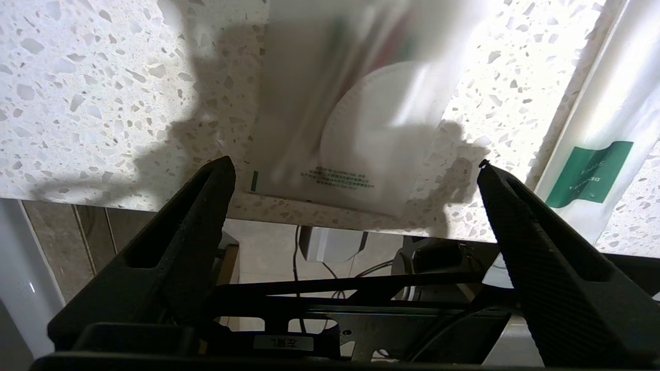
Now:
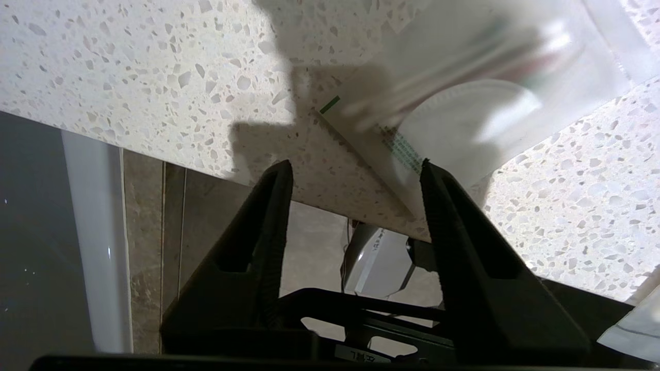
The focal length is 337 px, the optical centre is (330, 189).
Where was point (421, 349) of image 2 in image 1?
[339, 321]
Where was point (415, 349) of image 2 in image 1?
[335, 322]
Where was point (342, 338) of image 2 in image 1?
[262, 328]
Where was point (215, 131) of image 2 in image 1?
[19, 153]
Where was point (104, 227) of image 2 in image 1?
[15, 260]
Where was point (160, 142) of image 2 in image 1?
out of view
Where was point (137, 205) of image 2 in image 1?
[49, 229]
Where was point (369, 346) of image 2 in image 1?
[288, 329]
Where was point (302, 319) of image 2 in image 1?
[217, 317]
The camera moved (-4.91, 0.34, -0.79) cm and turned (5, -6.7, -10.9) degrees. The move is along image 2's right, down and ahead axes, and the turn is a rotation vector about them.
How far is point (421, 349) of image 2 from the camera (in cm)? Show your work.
Match in image 1: (339, 321)
Lens distortion: small
Corrected for the turn = (339, 321) rotated by (-5, 6.7, 10.9) degrees = (350, 360)
Disparity in x = 350 − 421 = -71 px
Pixels from centre = 350 − 330 = 20 px
Depth = (focal length × move right − pixels from centre × move ahead) / disparity = (337 × (-4.91) − 20 × (-0.79)) / (-71) = (-1654.67 − (-15.8)) / (-71) = -1638.87 / (-71) = 23.1 cm
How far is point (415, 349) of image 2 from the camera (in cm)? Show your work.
Match in image 1: (335, 322)
Lens distortion: small
Corrected for the turn = (335, 322) rotated by (-5, 6.7, 10.9) degrees = (346, 360)
Disparity in x = 346 − 415 = -69 px
Pixels from centre = 346 − 330 = 16 px
Depth = (focal length × move right − pixels from centre × move ahead) / disparity = (337 × (-4.91) − 16 × (-0.79)) / (-69) = (-1654.67 − (-12.64)) / (-69) = -1642.03 / (-69) = 23.8 cm
